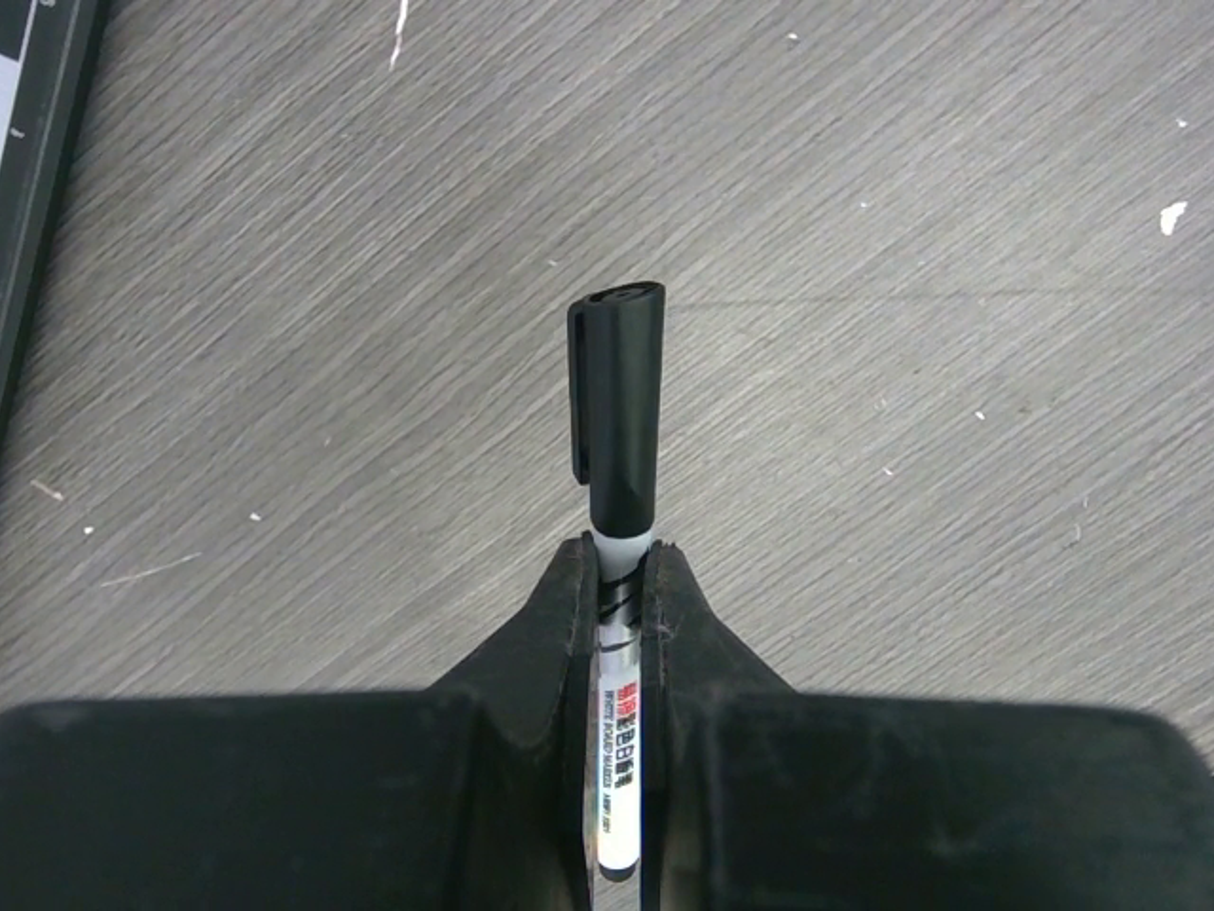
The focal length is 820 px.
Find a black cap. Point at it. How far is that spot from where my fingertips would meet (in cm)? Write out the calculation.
Where the fingertips would meet: at (615, 559), depth ≈ 14.9 cm
Black cap: at (615, 321), depth ≈ 11.6 cm
Forward = object depth − fingertip depth = 11.6 − 14.9 = -3.3 cm
Right of the fingertips ≈ 0.1 cm
Down from the fingertips ≈ -3.7 cm
Total distance = √(forward² + right² + down²) = √((-3.3)² + 0.1² + (-3.7)²) = 5.0 cm
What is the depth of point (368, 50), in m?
0.237
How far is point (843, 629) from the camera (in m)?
0.286
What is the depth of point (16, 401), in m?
0.259
